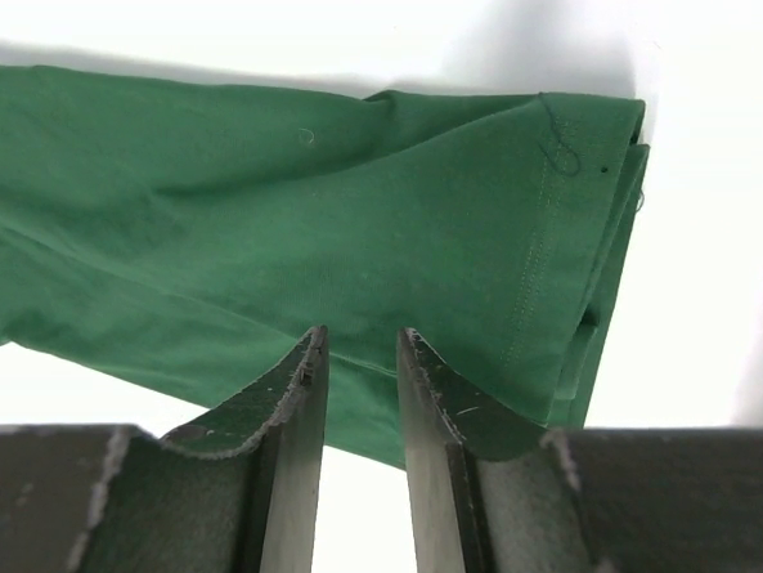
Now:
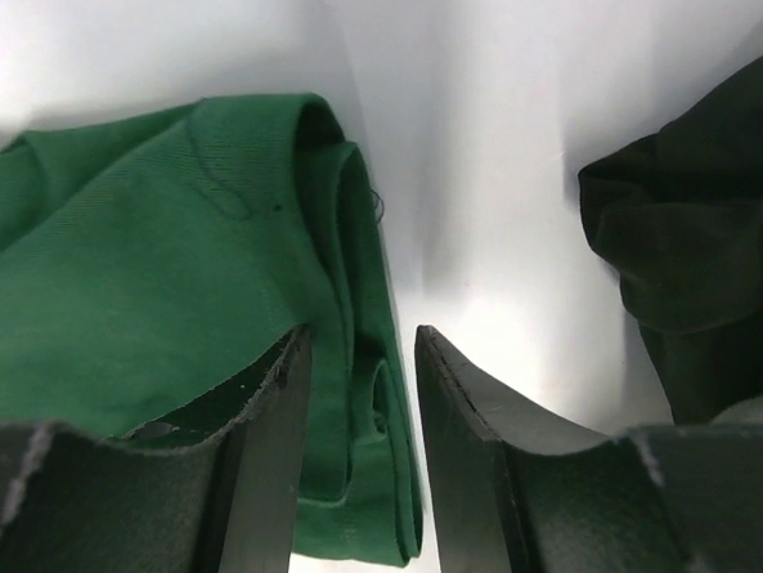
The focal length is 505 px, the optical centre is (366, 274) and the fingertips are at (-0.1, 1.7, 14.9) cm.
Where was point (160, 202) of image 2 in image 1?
[498, 153]
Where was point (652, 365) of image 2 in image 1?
out of view
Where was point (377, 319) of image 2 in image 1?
[603, 295]
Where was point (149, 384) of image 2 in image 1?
[396, 301]
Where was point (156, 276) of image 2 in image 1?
[452, 212]
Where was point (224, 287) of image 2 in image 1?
[499, 235]
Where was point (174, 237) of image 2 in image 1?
[489, 183]
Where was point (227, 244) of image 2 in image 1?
[535, 195]
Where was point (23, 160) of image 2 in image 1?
[382, 109]
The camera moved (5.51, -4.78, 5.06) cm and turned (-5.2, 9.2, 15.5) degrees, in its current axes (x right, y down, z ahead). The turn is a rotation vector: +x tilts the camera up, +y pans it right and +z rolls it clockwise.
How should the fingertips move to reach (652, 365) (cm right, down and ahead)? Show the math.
Same point in image 1: out of view, so can't triangulate
Estimated depth ≈ 16.6 cm
Right of the camera = (x − centre x) × depth / focal length = (652 − 366) × 16.6 / 505 = 9.4 cm
Down from the camera = (y − centre y) × depth / focal length = (365 − 274) × 16.6 / 505 = 3.0 cm
From the fingertips = (right, down, depth) − fingertips = (9.4, 3.0, 16.6) − (-0.1, 1.7, 14.9) = (9.5, 1.3, 1.7) cm
Would the fingertips close on that exact spot? no
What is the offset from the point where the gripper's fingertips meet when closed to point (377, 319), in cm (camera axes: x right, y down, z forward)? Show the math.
Same point in image 1: (603, 295)
Lens distortion: small
With the camera's turn undone = (603, 295) rotated by (5.2, -9.2, -15.5) degrees = (503, 199)
Disparity in x = 503 − 377 = 126 px
Pixels from centre = 503 − 366 = 137 px
Depth = (focal length × move right − pixels from centre × move ahead) / disparity = (505 × 5.51 − 137 × 5.06) / 126 = (2782.55 − 693.22) / 126 = 2089.33 / 126 = 16.6 cm
Right of the camera = (x − centre x) × depth / focal length = (377 − 366) × 16.6 / 505 = 0.4 cm
Down from the camera = (y − centre y) × depth / focal length = (319 − 274) × 16.6 / 505 = 1.5 cm
From the fingertips = (right, down, depth) − fingertips = (0.4, 1.5, 16.6) − (-0.1, 1.7, 14.9) = (0.5, -0.2, 1.7) cm
Would the fingertips close on that exact spot? maybe
